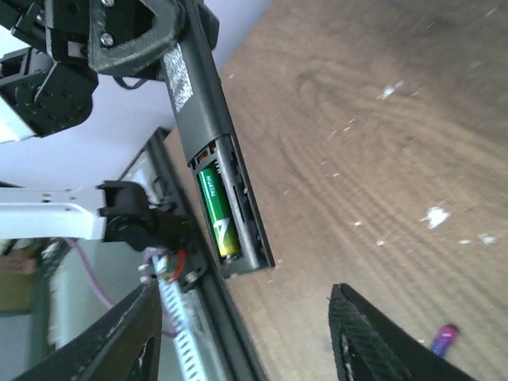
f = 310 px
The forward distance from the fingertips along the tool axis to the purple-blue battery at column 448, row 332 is 0.11 metres.
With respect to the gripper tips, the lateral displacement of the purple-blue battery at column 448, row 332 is 0.16 metres to the right.
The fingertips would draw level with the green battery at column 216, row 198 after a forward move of 0.06 metres.
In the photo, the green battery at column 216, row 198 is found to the left of the gripper.
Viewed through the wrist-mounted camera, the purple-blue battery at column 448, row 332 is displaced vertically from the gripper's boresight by 0.15 metres down.
